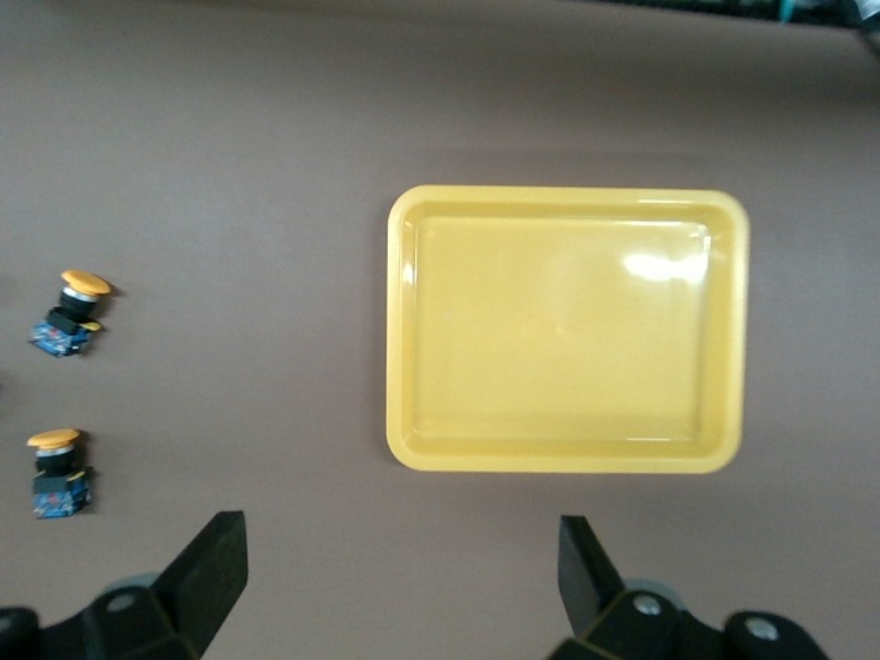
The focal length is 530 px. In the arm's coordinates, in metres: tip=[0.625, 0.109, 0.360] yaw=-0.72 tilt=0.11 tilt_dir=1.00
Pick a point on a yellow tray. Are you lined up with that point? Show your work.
Yellow tray: at (567, 197)
Where the gripper would land: (434, 388)
Error right in the image: about 0.124 m
Error up in the image: about 0.180 m
Image right, in the arm's axes = (cos(yaw), sin(yaw)) = (cos(-0.72), sin(-0.72)) = (0.752, -0.659)
Image up, in the arm's axes = (-sin(yaw), cos(yaw)) = (0.659, 0.752)
Move = error right * image right + error up * image up = 0.124 * (0.752, -0.659) + 0.180 * (0.659, 0.752) = (0.212, 0.054) m
Goal = tip + move = (0.625, 0.109) + (0.212, 0.054) = (0.837, 0.163) m
Length of the move = sqrt(0.212^2 + 0.054^2) = 0.219 m
Lined up (within 0.02 m)? 0.219 >= 0.02, so no
